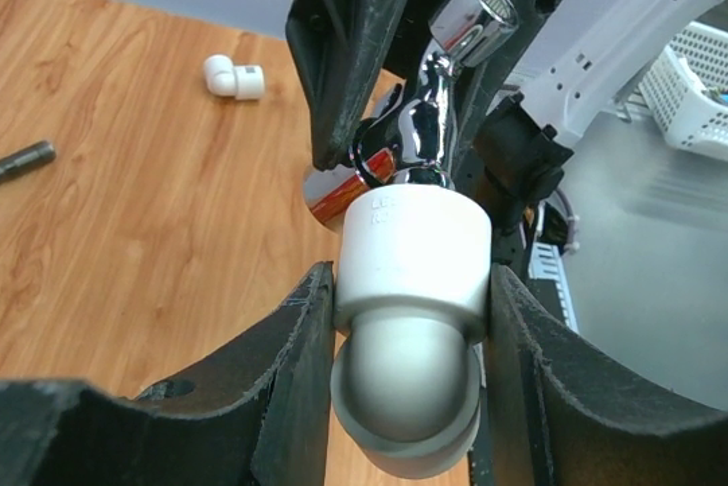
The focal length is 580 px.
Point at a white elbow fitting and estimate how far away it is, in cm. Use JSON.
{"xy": [413, 272], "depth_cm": 12.3}
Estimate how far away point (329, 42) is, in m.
0.206
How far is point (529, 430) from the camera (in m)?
0.081
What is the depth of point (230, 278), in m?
0.513
